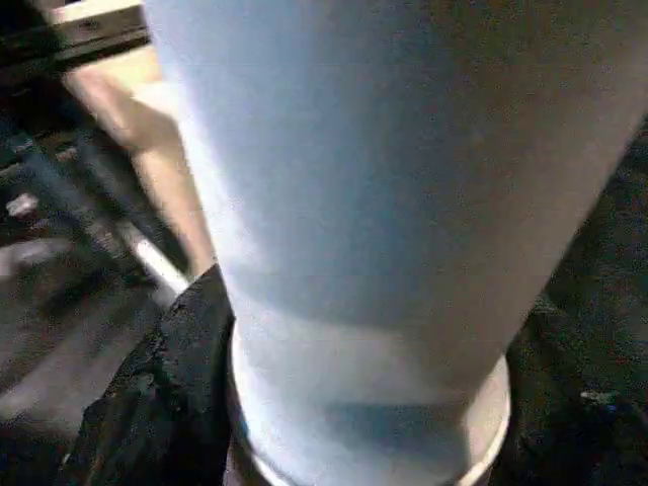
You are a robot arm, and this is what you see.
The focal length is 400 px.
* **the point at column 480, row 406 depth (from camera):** 7 cm
